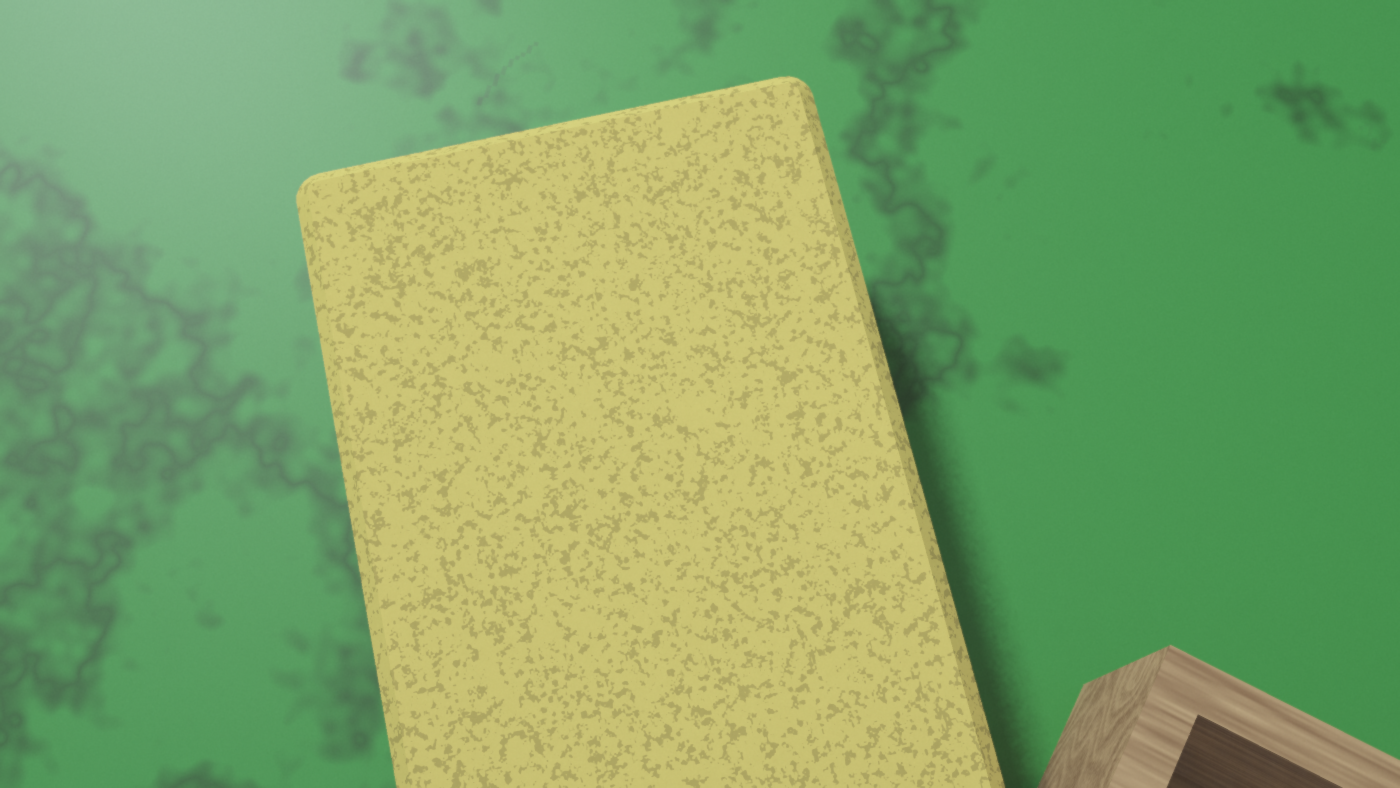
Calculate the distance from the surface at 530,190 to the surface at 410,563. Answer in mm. about 51 mm
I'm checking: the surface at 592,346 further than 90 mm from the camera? yep
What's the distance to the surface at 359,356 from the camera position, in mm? about 199 mm
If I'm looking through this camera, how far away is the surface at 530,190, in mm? about 206 mm
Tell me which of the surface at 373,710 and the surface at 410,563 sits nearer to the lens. the surface at 410,563
